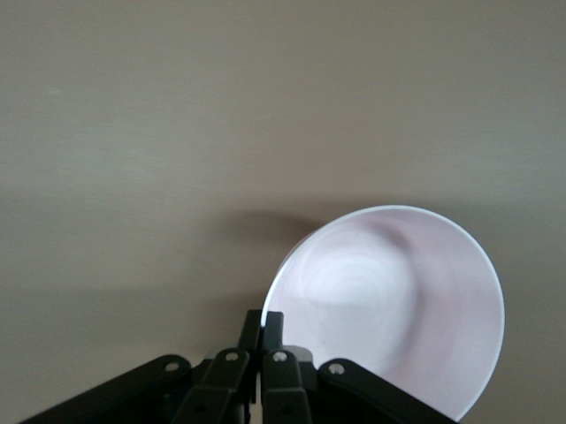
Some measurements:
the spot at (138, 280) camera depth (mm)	224
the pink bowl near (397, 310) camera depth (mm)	189
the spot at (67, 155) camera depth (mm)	215
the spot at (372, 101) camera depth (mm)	226
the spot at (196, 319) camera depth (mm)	229
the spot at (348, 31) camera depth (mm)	221
